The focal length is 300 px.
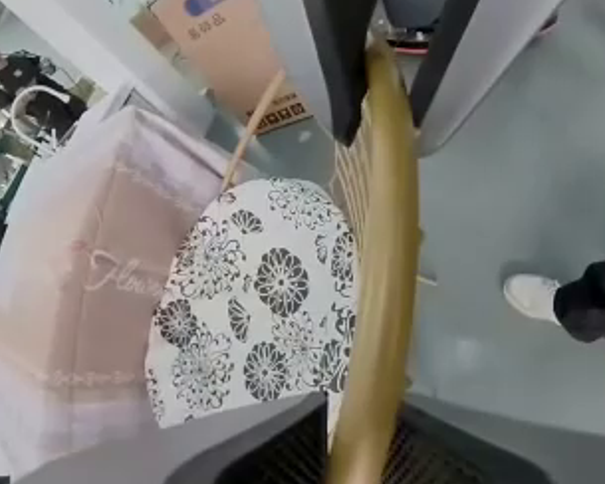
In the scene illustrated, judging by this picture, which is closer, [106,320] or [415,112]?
[415,112]

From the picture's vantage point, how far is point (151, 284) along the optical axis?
48.0 cm

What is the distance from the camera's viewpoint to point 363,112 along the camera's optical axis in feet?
0.348

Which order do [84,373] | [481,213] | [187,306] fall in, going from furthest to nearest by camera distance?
[481,213] → [187,306] → [84,373]

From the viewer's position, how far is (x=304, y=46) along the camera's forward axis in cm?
9.2

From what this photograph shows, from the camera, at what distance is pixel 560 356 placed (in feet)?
1.682

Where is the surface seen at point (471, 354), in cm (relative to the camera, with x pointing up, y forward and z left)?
(-27.4, 62.3, -40.0)

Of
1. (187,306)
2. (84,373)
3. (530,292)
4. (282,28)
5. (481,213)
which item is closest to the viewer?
(282,28)

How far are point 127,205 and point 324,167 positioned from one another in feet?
2.518

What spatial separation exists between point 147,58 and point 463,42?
63.76 inches

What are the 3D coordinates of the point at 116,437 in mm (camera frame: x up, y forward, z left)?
(-290, 379, 292)

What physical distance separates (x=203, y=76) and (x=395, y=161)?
1.272 meters

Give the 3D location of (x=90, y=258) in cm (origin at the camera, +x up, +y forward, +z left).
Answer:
(-2.2, 39.2, 30.3)

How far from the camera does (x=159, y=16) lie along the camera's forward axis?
88.1 centimetres

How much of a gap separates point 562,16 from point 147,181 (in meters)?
1.681

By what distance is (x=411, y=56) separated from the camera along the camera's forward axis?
3.488ft

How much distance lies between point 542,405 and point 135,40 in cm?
196.0

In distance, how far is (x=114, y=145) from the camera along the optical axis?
0.439 m

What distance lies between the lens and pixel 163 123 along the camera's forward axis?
50.0 centimetres

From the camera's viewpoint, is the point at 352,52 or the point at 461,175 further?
the point at 461,175

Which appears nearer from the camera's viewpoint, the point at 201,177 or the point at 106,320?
the point at 106,320

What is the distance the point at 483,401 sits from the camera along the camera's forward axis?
56.7 centimetres

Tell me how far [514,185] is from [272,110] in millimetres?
969
